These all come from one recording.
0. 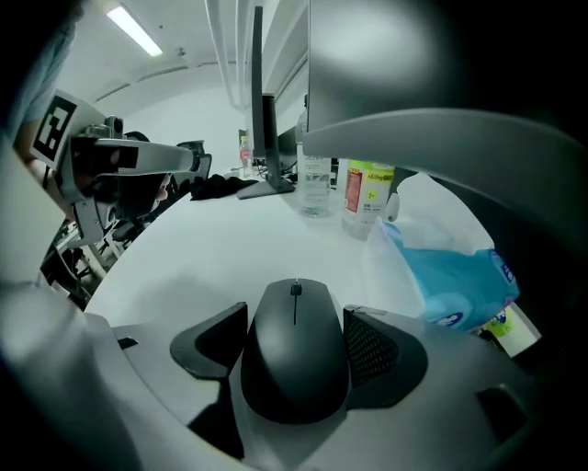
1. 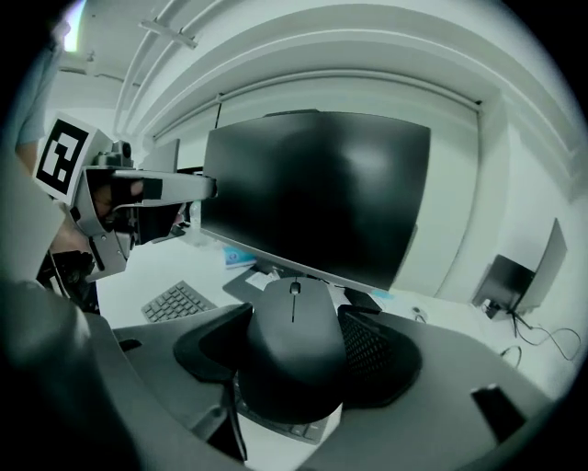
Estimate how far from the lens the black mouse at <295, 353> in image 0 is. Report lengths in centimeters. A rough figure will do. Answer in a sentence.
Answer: Along the camera's viewing axis, the black mouse at <295, 353> in image 0 is 6 cm out.
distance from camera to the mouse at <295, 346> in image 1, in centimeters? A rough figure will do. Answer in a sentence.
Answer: Along the camera's viewing axis, the mouse at <295, 346> in image 1 is 6 cm out.
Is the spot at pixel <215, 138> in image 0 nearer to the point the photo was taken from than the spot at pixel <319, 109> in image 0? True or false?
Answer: false
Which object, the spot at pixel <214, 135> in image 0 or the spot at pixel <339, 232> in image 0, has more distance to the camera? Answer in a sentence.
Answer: Depth comparison of the spot at pixel <214, 135> in image 0 and the spot at pixel <339, 232> in image 0: the farther is the spot at pixel <214, 135> in image 0.
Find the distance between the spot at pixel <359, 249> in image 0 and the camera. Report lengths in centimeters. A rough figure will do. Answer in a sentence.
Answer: The spot at pixel <359, 249> in image 0 sits 17 cm from the camera.
